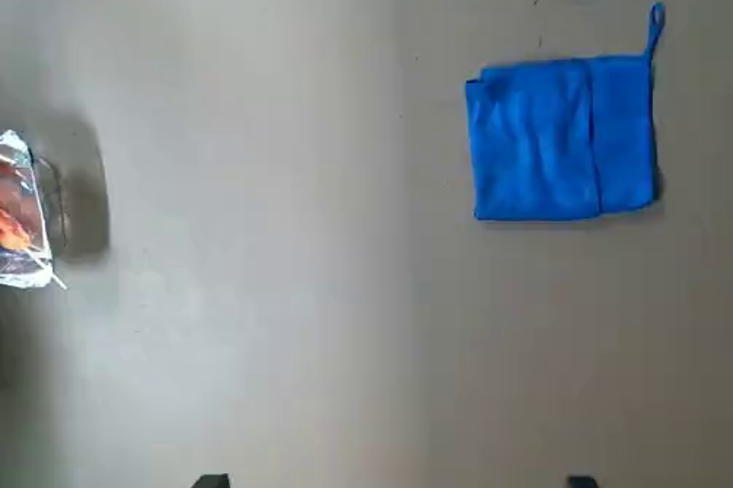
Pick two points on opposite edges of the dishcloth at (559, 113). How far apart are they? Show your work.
Real span ≈ 17.3 cm
Edge pixels: (466, 118), (651, 110)
Span in pixels = √((651 − 466)² + (118 − 110)²) = 185 px
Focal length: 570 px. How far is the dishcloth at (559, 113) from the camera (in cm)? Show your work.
Depth = focal length × real span ÷ span in pixels = 570 × 17.3 ÷ 185 = 53.3 cm
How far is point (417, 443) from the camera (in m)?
0.614
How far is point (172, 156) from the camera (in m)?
0.585
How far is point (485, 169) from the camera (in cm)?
54.6
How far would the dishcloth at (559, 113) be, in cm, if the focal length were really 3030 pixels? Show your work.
Depth = focal length × real span ÷ span in pixels = 3030 × 17.3 ÷ 185 = 283.3 cm
